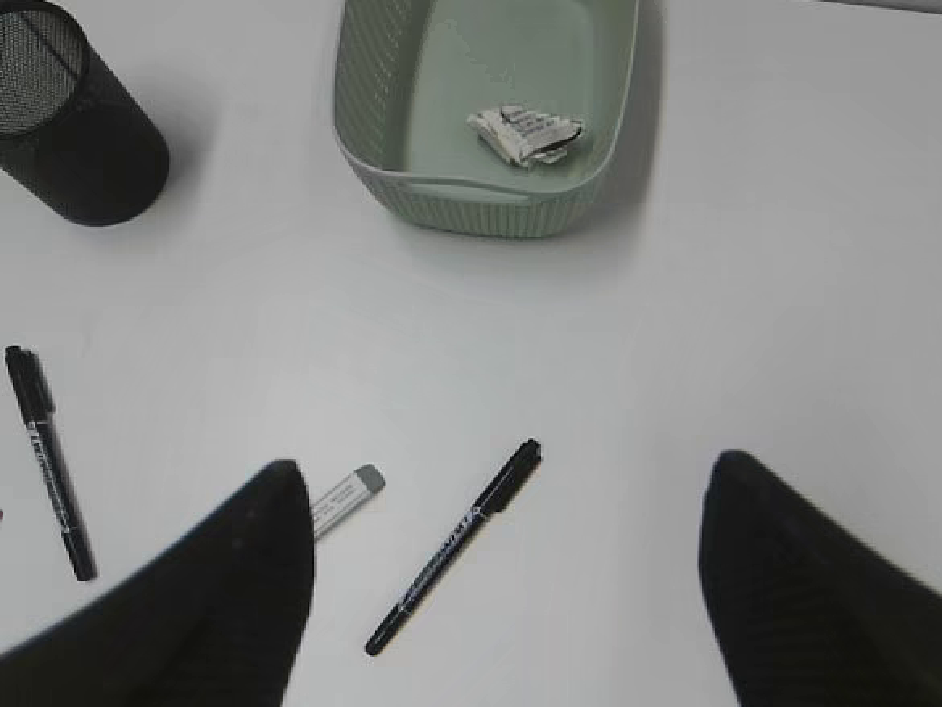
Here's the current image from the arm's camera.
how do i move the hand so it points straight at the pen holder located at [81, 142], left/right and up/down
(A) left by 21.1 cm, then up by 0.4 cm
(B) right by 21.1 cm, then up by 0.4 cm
(A) left by 21.1 cm, then up by 0.4 cm
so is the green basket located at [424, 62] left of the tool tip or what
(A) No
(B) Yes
(B) Yes
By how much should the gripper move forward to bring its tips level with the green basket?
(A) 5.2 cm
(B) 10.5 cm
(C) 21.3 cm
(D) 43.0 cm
(D) 43.0 cm
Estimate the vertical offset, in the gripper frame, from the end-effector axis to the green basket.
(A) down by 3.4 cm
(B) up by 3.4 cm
(B) up by 3.4 cm
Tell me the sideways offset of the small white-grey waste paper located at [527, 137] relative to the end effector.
Right by 1.7 cm
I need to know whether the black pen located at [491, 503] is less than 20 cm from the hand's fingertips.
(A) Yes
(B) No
(B) No
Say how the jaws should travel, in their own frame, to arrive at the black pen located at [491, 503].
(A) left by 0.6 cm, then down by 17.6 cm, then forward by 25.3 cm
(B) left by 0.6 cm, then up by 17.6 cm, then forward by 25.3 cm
(A) left by 0.6 cm, then down by 17.6 cm, then forward by 25.3 cm
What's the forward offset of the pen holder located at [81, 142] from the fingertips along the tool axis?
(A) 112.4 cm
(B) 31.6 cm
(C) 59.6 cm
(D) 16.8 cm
(B) 31.6 cm
